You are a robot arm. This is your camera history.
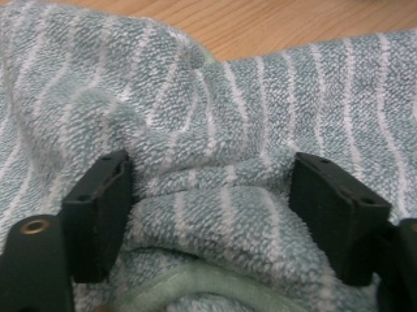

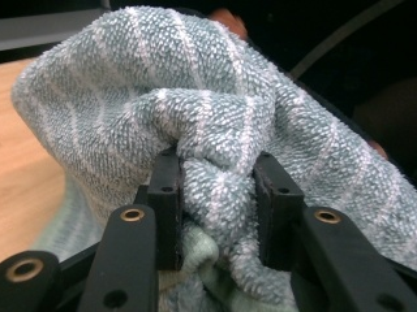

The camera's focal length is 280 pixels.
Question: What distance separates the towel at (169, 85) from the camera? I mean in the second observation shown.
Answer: 9.8 cm

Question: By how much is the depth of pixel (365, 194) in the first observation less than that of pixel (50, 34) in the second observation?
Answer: 144.0 cm

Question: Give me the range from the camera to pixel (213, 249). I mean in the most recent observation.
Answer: 8.5 cm

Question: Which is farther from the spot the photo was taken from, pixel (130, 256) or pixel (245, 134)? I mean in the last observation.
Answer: pixel (245, 134)

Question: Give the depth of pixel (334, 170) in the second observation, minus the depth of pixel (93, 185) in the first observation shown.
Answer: 2.4 cm

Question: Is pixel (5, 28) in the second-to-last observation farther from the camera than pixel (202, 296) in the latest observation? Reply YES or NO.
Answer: YES

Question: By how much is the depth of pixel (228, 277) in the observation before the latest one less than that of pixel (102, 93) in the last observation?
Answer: 2.1 cm

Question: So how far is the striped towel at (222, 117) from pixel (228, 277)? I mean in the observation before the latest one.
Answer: 5.6 cm

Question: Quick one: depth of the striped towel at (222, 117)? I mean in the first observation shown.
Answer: 10.7 cm

